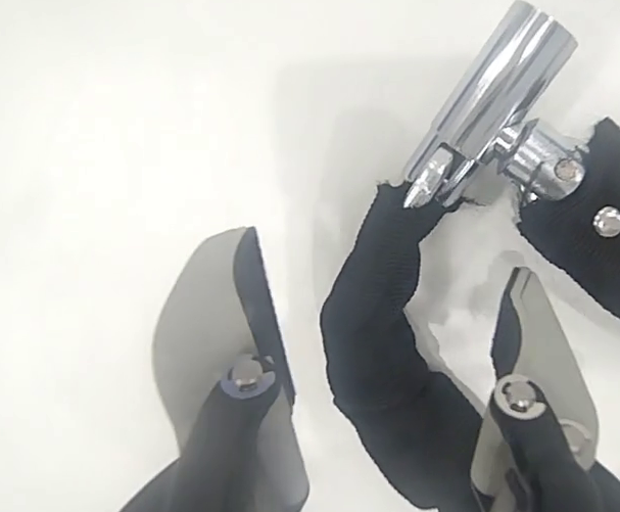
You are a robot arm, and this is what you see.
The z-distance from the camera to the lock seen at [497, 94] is 4.4 inches.
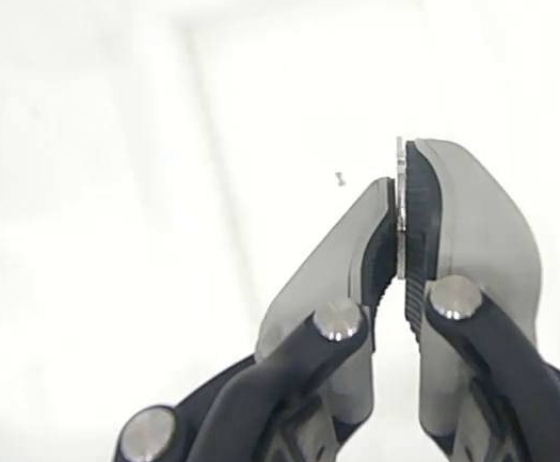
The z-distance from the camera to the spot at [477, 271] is 3.6 inches.
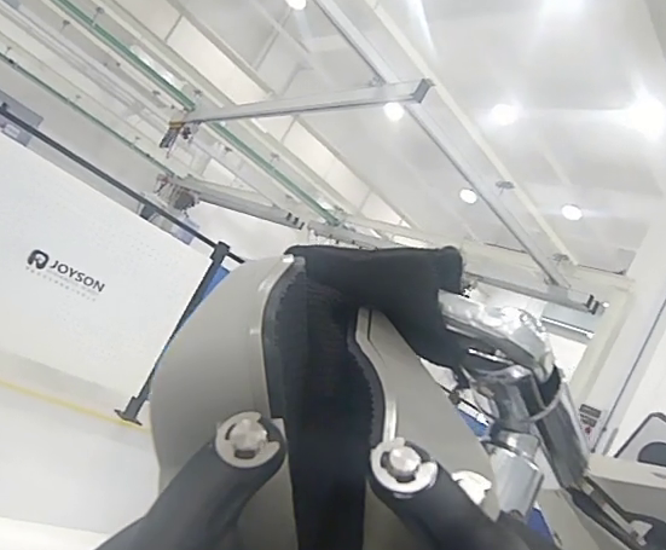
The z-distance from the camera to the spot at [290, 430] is 4.3 inches.
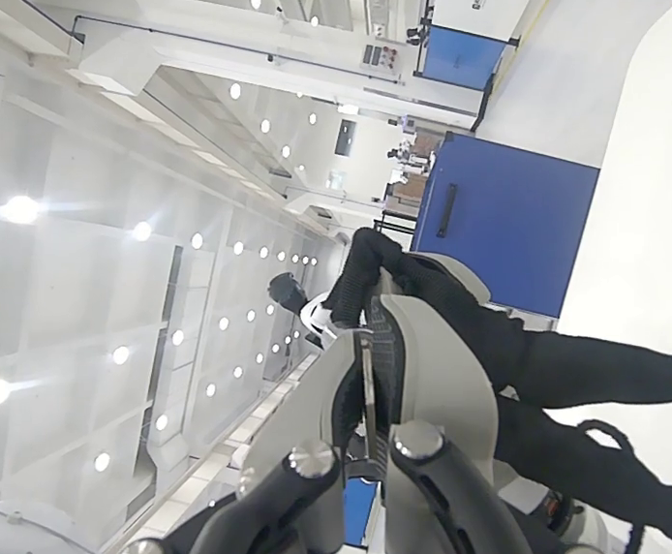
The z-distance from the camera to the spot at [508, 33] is 192.6 inches.
